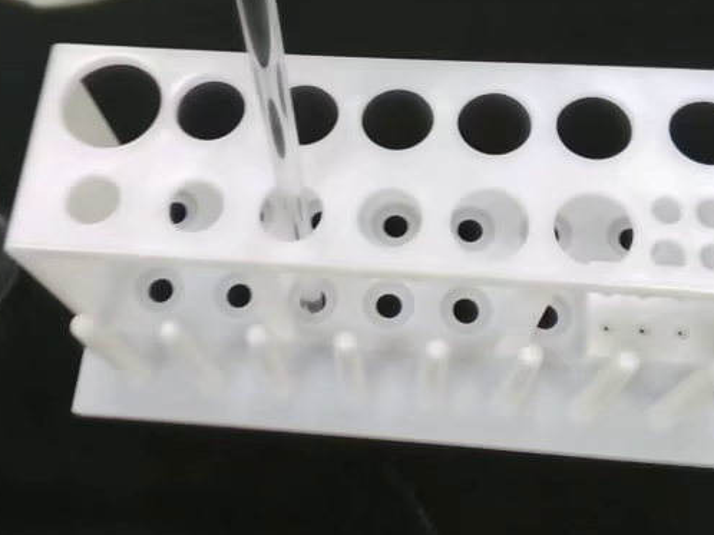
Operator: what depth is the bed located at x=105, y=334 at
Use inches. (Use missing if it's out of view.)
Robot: missing
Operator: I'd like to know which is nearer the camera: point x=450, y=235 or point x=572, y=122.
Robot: That would be point x=450, y=235.
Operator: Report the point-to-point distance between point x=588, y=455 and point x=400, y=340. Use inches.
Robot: Somewhere around 2.9 in.
